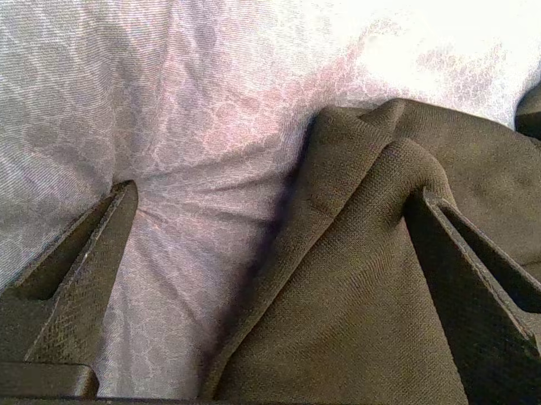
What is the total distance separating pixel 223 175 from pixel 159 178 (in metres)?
0.022

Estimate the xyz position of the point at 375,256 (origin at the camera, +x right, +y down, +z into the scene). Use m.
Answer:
(0.031, 0.016, 0.110)

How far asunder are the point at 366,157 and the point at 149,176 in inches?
2.61

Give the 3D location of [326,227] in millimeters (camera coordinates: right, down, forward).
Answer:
(16, 7, 108)

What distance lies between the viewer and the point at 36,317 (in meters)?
0.059

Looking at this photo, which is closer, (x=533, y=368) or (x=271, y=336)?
(x=533, y=368)

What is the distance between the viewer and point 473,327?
0.255ft

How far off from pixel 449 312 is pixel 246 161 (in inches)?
2.94

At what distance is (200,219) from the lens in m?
0.124

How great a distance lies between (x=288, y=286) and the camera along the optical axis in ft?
0.348

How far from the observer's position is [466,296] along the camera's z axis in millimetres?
80

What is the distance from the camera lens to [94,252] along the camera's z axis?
7.6cm

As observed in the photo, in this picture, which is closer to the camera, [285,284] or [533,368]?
[533,368]

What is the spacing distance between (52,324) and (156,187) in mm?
63

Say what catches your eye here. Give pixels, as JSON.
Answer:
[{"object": "sheet", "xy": [19, 112]}]

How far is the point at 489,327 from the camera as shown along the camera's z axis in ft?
0.239

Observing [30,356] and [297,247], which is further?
[297,247]

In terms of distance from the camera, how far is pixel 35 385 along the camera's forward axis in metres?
0.049
